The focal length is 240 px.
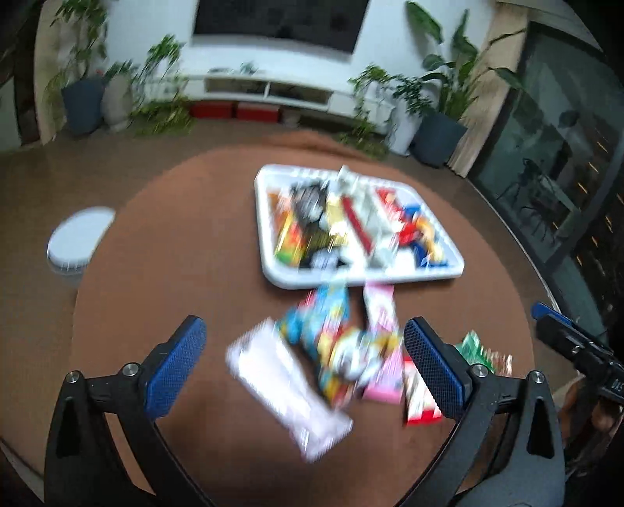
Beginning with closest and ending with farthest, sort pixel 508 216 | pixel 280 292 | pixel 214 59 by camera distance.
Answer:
pixel 280 292 < pixel 214 59 < pixel 508 216

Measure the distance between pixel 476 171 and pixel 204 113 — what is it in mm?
3290

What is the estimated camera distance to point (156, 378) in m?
0.060

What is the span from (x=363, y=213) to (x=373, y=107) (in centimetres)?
220.7

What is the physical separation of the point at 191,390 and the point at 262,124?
2252mm

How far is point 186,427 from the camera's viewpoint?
14.2cm

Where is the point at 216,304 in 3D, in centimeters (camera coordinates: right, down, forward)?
(-9.4, 5.3, 23.3)

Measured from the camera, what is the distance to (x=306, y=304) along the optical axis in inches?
8.94

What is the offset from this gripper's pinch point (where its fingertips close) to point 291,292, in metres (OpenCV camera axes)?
(-0.016, 0.009, 0.134)

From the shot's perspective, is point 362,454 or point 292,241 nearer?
point 362,454

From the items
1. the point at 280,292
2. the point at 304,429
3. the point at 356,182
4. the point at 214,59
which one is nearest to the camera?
the point at 304,429

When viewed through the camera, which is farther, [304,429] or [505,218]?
[505,218]

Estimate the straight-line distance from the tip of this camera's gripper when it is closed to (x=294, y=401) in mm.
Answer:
103

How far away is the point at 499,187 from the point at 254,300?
330.4 cm

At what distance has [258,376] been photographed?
0.186m

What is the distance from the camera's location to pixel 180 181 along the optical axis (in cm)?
35.7

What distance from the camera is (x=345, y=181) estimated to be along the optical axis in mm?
387

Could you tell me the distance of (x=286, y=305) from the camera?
0.252 metres

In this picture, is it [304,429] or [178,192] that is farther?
[178,192]

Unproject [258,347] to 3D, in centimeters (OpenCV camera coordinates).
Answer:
(-4.3, 8.5, 20.2)

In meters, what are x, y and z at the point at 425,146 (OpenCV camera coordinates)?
(1.314, -1.178, 2.225)

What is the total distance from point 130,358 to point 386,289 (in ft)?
0.975

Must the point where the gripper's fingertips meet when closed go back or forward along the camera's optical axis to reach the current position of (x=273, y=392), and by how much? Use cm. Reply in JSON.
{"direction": "forward", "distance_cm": 4.8}

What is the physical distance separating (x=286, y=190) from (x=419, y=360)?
1.095 ft

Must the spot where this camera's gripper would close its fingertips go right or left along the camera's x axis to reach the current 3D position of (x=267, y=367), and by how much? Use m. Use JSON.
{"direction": "left", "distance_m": 0.034}

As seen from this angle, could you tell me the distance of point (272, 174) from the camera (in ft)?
1.251

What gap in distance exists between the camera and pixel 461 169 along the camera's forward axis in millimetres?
2478
